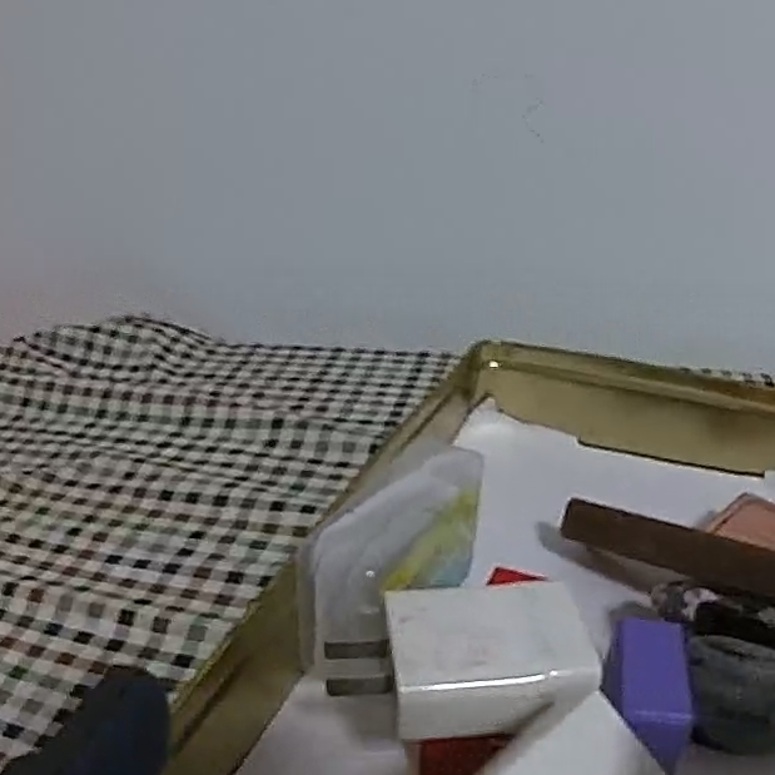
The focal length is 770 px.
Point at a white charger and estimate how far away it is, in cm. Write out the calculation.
Location: (483, 654)
Opposite edges: (392, 668), (596, 650)
Span in the image = √((596 - 392)² + (668 - 650)²) = 205 px
Real span ≈ 4.6 cm
Depth = focal length · real span / span in the image = 770 · 4.6 / 205 = 17.3 cm
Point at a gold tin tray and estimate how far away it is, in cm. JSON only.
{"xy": [680, 397], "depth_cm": 34.0}
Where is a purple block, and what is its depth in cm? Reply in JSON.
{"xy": [655, 684], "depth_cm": 17.8}
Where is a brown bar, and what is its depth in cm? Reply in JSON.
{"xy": [695, 554], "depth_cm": 25.0}
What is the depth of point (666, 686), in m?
0.178
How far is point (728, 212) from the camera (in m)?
0.442
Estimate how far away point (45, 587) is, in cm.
25.0
